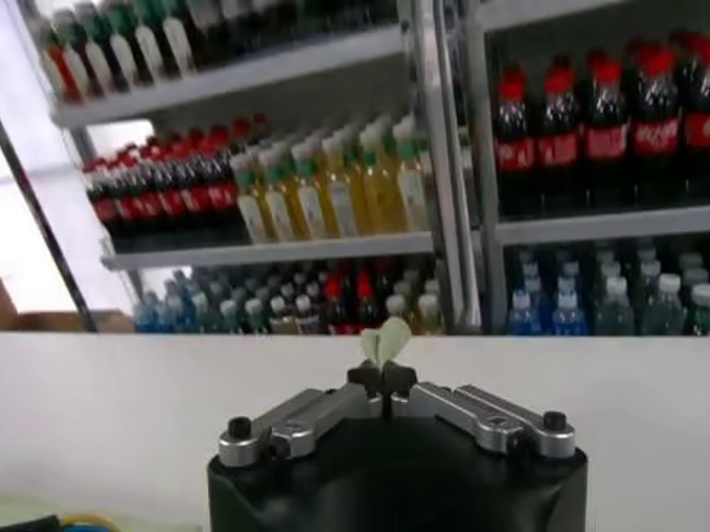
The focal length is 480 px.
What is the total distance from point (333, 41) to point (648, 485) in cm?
80.9

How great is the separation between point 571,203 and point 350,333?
1.626 feet

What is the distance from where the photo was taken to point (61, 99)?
1.127 metres

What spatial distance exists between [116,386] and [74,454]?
0.304 ft

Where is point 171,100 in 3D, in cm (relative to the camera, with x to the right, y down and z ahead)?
(-38.0, -34.3, 100.6)

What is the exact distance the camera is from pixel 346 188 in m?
0.931

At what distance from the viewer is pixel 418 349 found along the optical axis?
427 millimetres

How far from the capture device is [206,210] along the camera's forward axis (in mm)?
1072

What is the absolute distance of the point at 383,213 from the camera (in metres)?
0.932

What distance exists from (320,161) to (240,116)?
44.3 cm

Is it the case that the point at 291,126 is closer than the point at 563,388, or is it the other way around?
the point at 563,388

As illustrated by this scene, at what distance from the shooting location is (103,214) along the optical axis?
1.184 meters

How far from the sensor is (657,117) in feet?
2.323

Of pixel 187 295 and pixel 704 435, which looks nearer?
pixel 704 435

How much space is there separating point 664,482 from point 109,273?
237.7 cm

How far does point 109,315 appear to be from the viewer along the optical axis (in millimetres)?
2248

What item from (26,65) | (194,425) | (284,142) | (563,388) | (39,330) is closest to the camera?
(563,388)

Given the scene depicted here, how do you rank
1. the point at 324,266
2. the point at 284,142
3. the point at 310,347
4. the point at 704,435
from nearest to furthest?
the point at 704,435
the point at 310,347
the point at 284,142
the point at 324,266

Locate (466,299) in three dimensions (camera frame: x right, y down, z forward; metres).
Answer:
(0.191, 0.058, 0.815)

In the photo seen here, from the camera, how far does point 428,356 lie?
413mm

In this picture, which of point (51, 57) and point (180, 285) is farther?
point (180, 285)

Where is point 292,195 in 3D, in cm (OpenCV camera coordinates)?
(-12.8, -14.4, 99.5)

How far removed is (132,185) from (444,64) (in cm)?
78.1
